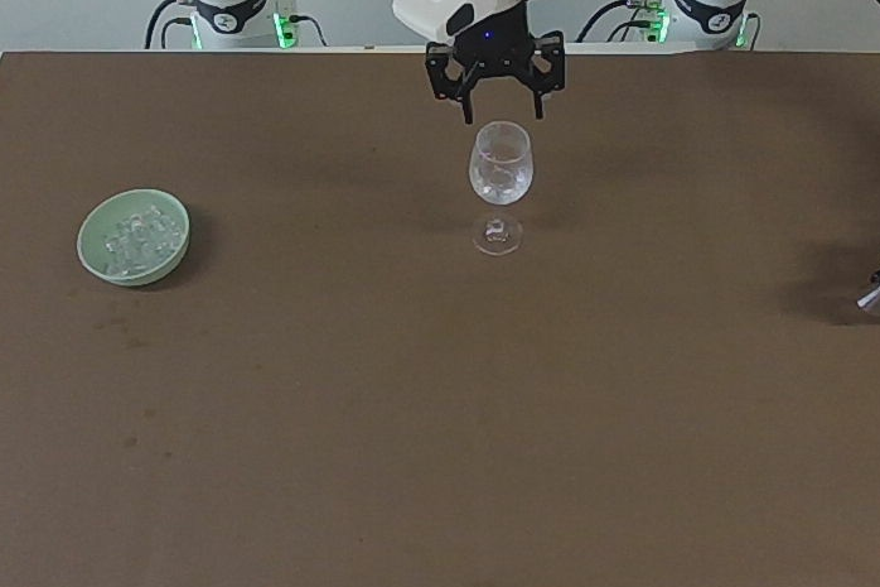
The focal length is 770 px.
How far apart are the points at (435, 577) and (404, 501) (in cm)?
8.4
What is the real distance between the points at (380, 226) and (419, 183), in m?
0.090
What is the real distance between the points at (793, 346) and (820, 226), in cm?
19.5
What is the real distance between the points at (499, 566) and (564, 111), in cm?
64.6
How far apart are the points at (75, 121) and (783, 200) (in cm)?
103.2
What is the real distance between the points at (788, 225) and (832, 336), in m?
0.165
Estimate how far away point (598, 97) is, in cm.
120.3
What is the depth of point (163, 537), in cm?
81.7
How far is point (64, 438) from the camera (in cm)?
87.6
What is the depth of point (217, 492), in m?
0.843
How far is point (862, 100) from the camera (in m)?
1.201
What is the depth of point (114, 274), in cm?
96.9
